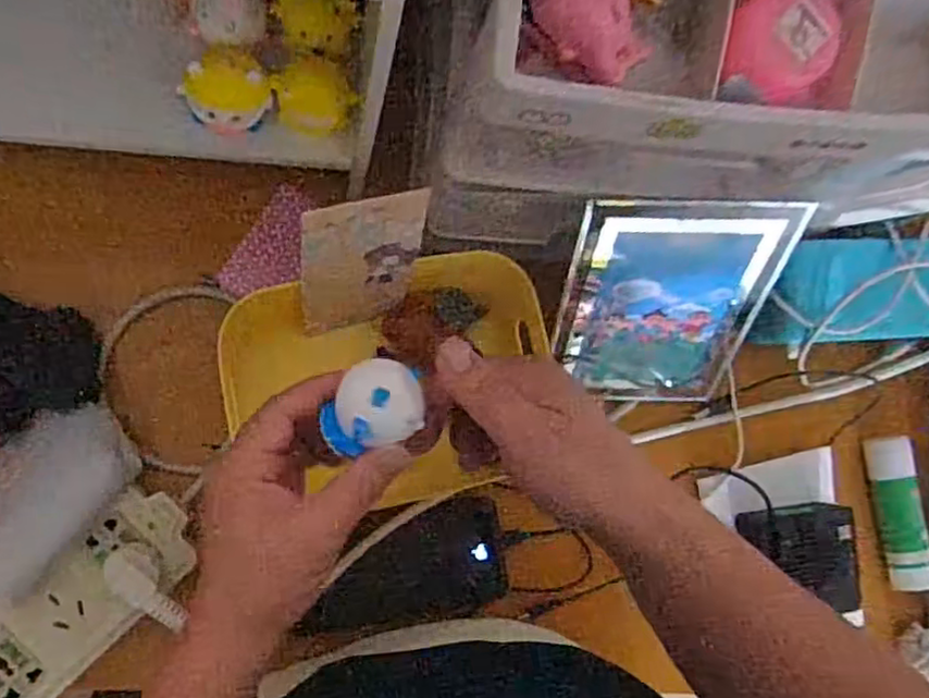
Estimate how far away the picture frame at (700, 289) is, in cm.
47.6
